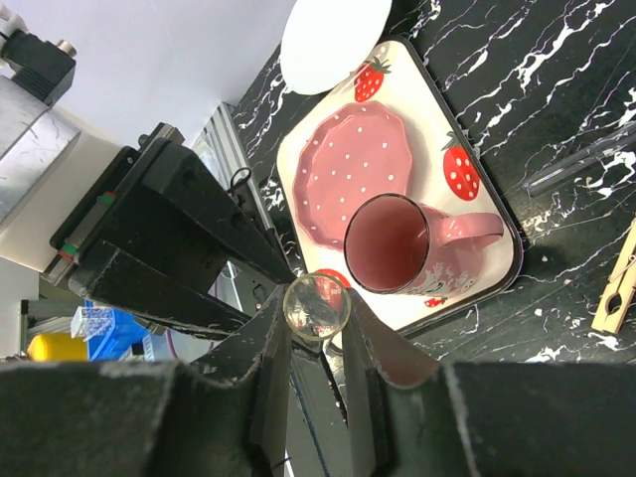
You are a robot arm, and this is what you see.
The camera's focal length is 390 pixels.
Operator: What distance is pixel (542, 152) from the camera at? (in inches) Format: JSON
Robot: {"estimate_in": 14.4}
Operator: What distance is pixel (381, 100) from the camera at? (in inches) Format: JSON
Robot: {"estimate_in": 19.9}
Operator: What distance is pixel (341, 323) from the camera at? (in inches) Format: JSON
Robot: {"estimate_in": 4.7}
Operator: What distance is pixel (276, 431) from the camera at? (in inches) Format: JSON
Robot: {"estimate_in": 3.5}
